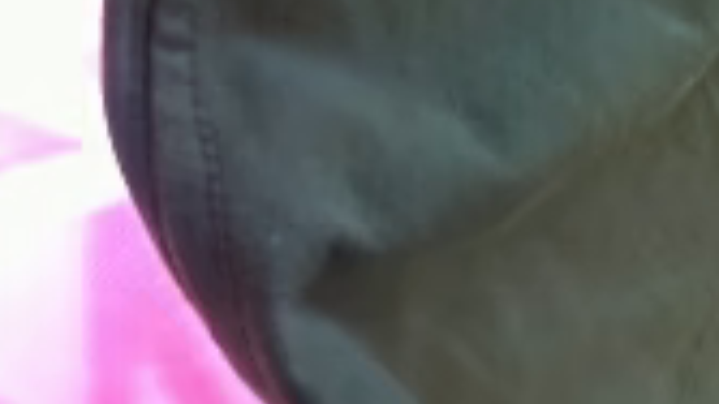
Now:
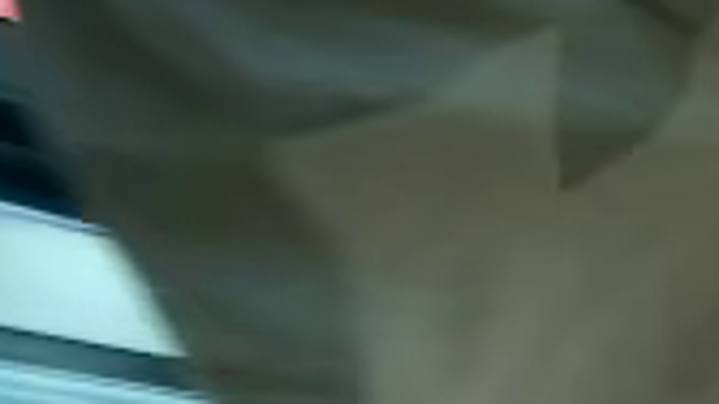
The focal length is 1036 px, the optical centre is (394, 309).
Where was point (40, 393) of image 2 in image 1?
out of view
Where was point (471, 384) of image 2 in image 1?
out of view
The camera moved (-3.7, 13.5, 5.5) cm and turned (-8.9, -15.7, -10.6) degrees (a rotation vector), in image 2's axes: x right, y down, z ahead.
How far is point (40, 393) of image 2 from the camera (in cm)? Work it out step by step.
Match in image 1: out of view, so can't triangulate
Estimated depth ≈ 20.2 cm
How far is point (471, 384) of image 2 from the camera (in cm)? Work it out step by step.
Match in image 1: out of view, so can't triangulate
Estimated depth ≈ 23.5 cm
